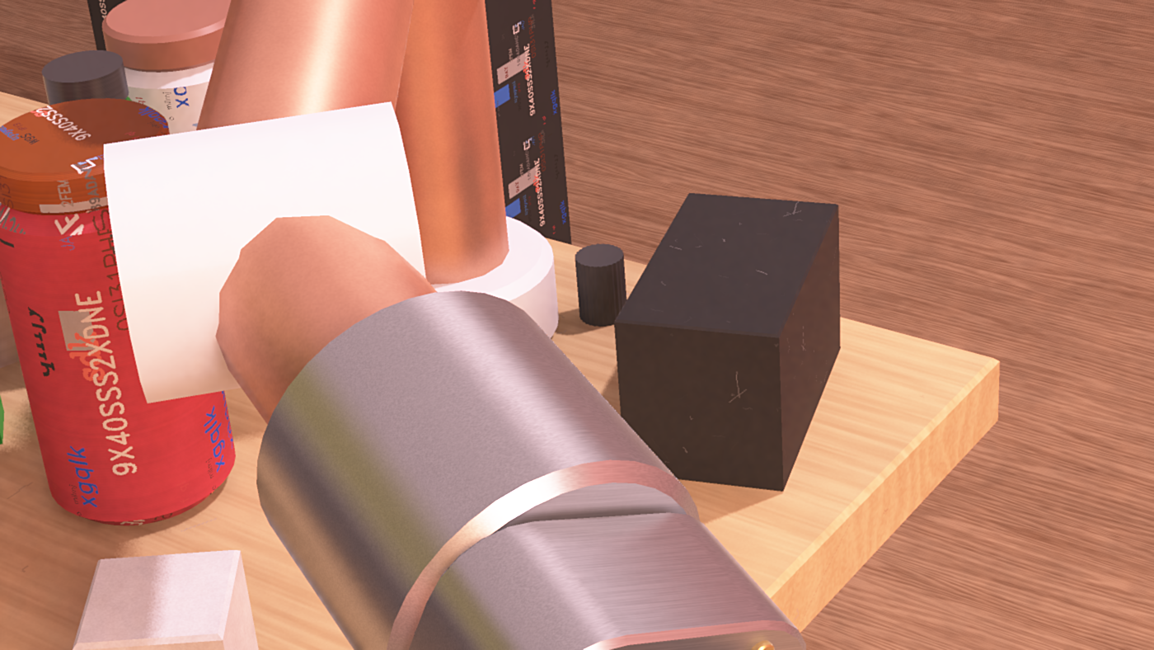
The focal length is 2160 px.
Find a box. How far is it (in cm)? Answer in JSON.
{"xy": [732, 337], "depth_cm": 71.1}
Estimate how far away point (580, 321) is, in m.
0.847
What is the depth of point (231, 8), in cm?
55.5
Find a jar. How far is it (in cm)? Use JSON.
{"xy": [86, 327], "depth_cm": 70.1}
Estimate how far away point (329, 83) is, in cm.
51.8
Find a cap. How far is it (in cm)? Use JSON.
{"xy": [600, 284], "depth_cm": 83.3}
